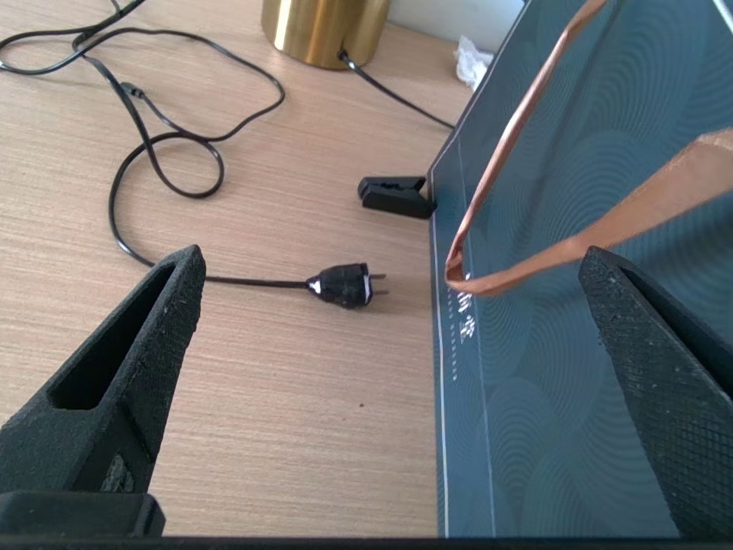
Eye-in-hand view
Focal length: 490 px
depth reading for the spot at pixel column 671, row 125	178 mm
the spot at pixel column 123, row 46 z distance from camera	421 mm
the spot at pixel column 447, row 454 distance from viewpoint	307 mm
range to the spot at pixel column 33, row 328	285 mm
3D dist the spot at pixel column 123, row 46 to the spot at pixel column 33, row 328	268 mm
